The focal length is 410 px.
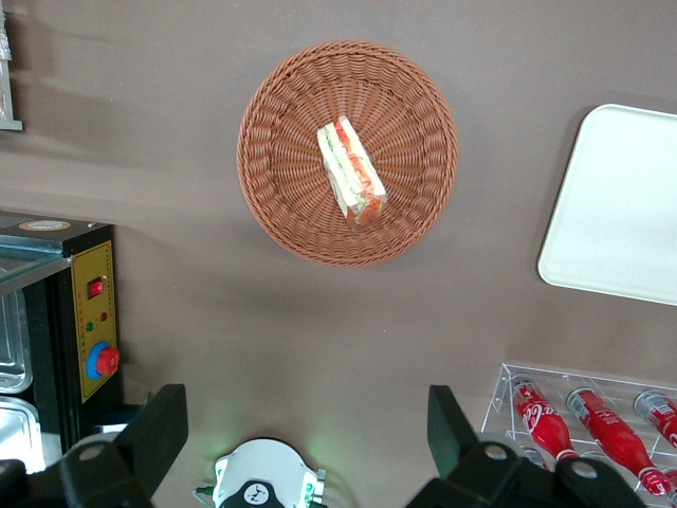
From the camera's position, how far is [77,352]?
576mm

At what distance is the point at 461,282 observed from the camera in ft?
2.108

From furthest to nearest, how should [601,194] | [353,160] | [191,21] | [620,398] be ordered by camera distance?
[620,398] > [601,194] > [191,21] > [353,160]

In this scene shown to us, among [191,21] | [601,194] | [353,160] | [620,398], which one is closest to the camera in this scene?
[353,160]

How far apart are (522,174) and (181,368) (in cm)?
63.3

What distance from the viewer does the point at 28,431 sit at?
1.996ft

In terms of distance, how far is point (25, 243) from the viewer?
52.6cm

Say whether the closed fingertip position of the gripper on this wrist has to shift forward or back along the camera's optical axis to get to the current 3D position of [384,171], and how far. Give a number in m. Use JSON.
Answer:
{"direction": "forward", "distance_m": 0.423}

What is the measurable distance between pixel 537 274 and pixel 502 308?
0.075 meters

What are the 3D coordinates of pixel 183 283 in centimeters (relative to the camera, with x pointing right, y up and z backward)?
(-25.5, -3.8, -66.2)

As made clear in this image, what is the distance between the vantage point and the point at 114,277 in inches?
26.05

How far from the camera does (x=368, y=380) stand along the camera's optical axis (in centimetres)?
70.0

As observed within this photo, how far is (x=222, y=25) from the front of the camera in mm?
551

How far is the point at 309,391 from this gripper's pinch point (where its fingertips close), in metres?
0.577

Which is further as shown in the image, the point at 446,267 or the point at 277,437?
the point at 277,437

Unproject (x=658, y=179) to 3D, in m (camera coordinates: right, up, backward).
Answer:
(0.453, 0.115, -0.583)

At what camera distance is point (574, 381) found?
68.4 cm

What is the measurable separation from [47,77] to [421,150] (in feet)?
1.772

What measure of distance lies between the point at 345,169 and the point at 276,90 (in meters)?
0.146

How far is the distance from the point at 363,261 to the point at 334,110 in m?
0.214

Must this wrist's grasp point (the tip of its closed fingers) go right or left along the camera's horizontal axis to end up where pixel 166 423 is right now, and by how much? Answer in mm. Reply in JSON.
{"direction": "left", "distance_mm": 44}

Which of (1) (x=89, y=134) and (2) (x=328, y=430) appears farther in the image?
(2) (x=328, y=430)

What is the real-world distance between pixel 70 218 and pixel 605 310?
0.855 meters

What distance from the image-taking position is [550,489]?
0.318ft

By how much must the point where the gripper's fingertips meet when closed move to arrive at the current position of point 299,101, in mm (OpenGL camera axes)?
(-45, 271, -401)

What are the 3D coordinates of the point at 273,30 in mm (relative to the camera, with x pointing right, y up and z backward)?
(-92, 309, -550)

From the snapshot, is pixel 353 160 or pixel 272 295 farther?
pixel 272 295
